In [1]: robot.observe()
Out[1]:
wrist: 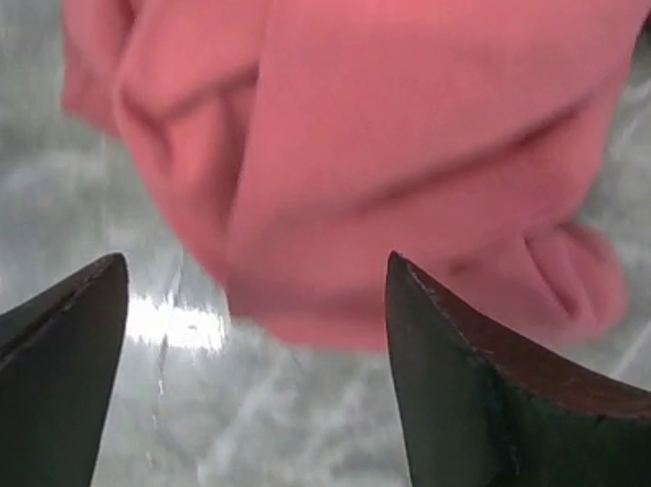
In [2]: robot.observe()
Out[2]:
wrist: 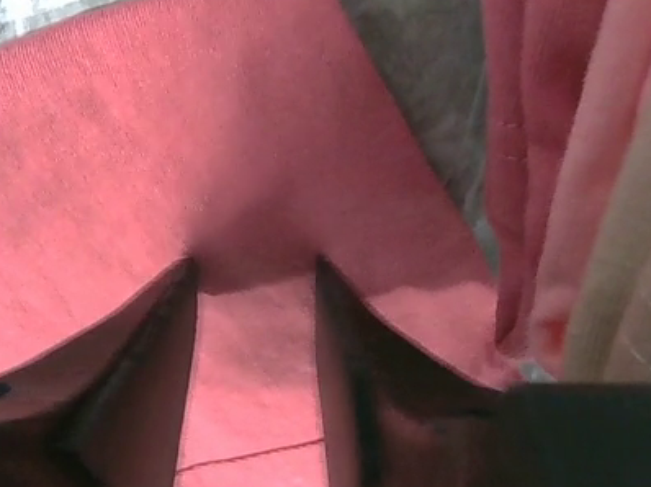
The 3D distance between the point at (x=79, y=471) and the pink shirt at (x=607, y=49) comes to 79 mm.
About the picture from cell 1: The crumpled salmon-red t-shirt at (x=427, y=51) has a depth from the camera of 166 mm.
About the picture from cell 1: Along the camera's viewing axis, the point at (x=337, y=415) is 249 mm out.
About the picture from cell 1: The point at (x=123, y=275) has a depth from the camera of 149 mm.
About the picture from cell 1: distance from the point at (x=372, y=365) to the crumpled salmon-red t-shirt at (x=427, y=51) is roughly 124 mm
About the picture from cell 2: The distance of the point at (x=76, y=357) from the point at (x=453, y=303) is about 97 mm.
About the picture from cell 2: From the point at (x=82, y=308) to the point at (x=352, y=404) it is 106 mm.
